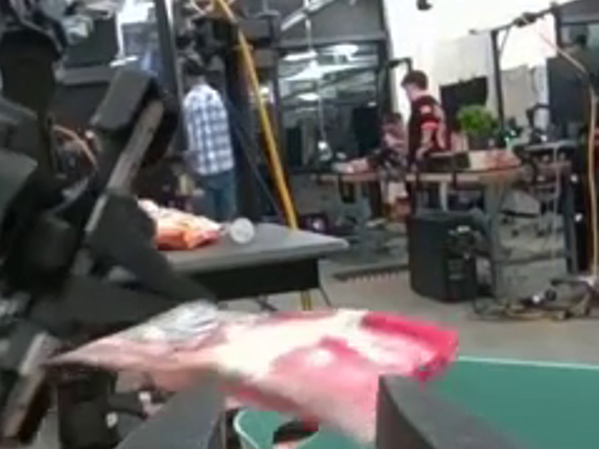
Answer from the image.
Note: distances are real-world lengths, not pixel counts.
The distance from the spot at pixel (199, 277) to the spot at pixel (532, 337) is 121.2 inches.
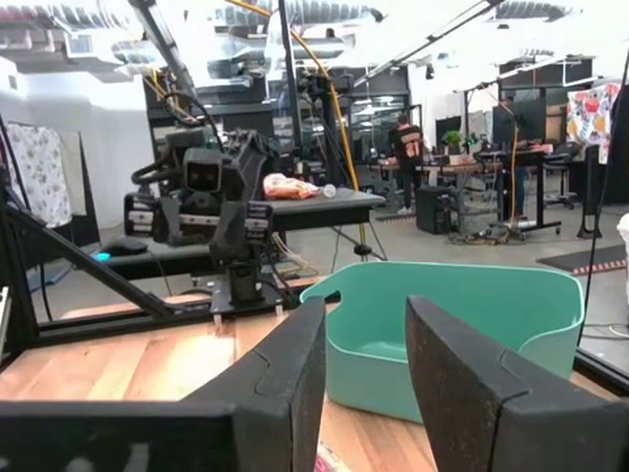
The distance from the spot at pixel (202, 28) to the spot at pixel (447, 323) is 198.0 inches.
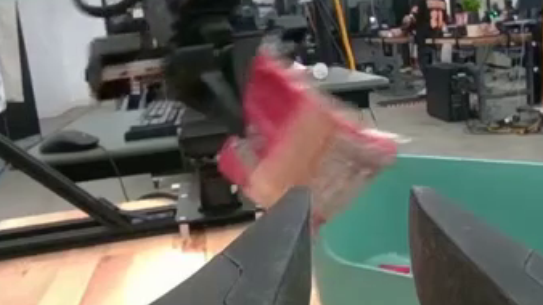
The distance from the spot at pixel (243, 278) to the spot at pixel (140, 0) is 15.4 inches.
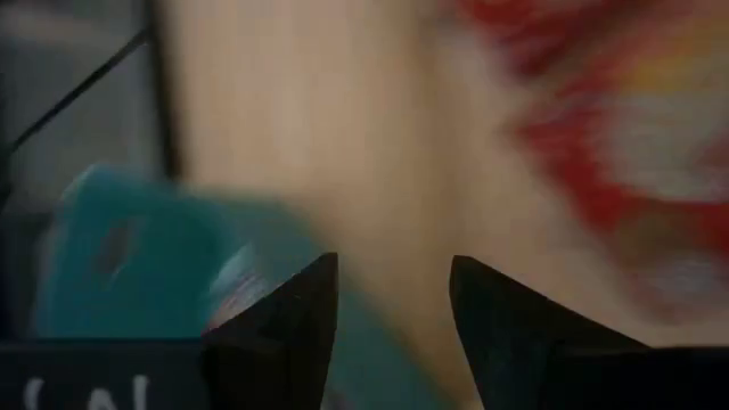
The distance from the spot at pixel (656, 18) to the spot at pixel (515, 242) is 4.3 inches.
